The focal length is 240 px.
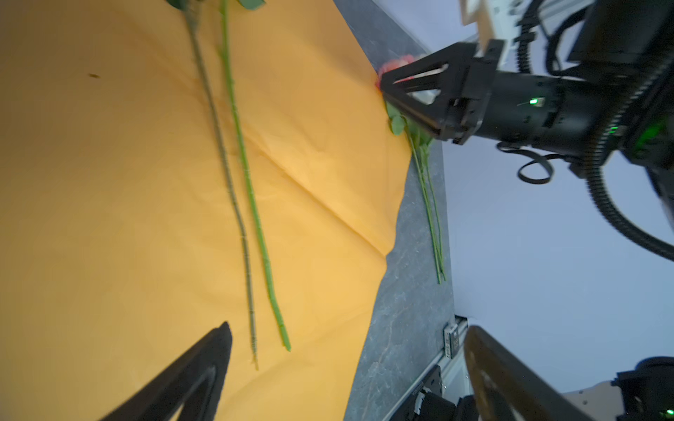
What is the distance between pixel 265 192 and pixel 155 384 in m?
0.22

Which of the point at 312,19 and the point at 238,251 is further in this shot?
the point at 312,19

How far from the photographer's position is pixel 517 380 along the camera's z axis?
67 mm

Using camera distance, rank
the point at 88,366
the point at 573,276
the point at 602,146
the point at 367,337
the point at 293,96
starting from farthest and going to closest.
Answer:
1. the point at 573,276
2. the point at 367,337
3. the point at 293,96
4. the point at 602,146
5. the point at 88,366

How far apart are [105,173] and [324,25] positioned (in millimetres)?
329

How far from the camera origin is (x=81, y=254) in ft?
0.56

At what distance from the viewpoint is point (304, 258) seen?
305mm

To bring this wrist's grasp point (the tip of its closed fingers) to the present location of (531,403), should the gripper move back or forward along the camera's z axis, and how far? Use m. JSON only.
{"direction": "back", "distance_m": 0.033}

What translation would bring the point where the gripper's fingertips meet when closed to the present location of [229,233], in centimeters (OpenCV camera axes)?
(-11.2, -2.5, 14.7)

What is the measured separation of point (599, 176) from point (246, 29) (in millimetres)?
369

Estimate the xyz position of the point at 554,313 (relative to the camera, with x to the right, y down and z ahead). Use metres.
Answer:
(0.511, 0.239, 0.567)

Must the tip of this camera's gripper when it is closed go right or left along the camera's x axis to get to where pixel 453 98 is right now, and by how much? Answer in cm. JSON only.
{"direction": "right", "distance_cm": 10.3}

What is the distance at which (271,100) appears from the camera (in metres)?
0.28

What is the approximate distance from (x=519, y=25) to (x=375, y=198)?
268mm

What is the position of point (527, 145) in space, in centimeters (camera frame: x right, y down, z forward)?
(17.3, -5.4, 22.0)

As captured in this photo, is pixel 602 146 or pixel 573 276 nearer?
pixel 602 146

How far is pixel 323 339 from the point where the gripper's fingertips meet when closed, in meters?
0.25

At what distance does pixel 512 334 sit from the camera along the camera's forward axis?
62.4cm

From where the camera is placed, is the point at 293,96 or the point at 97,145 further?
the point at 293,96

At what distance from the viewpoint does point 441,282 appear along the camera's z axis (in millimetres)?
596

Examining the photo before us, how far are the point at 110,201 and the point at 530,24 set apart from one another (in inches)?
15.29

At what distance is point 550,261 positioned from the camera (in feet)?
1.84

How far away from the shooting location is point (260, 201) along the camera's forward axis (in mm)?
268

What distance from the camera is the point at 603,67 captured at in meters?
0.18

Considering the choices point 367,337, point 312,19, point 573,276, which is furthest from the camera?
point 573,276

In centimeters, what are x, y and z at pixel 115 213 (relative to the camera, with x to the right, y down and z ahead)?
(-17.4, 0.5, 18.3)

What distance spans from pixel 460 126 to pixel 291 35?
0.24 m
